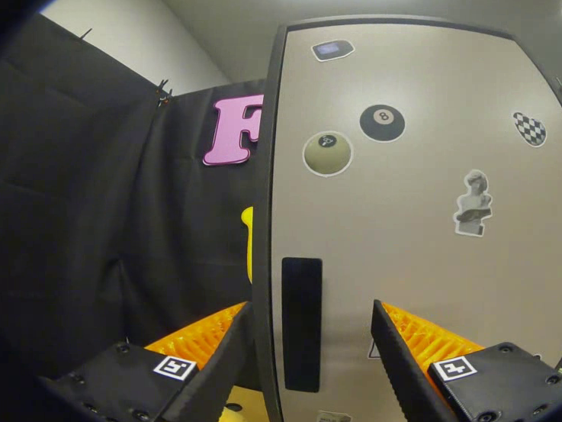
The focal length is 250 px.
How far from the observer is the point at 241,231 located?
0.705m

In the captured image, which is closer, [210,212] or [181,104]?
[210,212]

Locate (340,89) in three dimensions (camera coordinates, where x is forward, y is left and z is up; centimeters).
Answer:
(18.4, -4.9, 12.1)

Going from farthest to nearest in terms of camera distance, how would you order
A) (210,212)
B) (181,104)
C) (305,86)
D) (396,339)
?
(181,104) → (210,212) → (305,86) → (396,339)

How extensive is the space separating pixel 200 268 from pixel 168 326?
11.75 inches

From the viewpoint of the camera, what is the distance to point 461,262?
13.3 cm

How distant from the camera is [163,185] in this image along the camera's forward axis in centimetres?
80.4

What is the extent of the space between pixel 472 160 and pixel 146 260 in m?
0.911

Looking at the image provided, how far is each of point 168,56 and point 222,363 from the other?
2162mm

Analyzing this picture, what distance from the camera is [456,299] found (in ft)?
0.423

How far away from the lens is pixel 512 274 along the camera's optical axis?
0.115 m

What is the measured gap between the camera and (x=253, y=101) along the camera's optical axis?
0.696 metres

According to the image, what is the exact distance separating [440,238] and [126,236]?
0.955 metres

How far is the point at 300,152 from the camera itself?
0.604 feet

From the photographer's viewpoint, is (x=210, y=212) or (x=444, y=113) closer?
(x=444, y=113)

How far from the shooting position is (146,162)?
33.34 inches

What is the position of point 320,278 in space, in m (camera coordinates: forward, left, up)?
(0.161, -0.026, -0.054)

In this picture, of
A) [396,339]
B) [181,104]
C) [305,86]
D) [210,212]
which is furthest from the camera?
[181,104]

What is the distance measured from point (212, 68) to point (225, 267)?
7.250 ft

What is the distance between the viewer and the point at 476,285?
0.125 metres

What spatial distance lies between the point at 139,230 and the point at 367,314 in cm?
85.1

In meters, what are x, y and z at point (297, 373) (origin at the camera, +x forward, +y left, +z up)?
(0.149, -0.007, -0.143)

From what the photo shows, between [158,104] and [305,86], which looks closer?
[305,86]
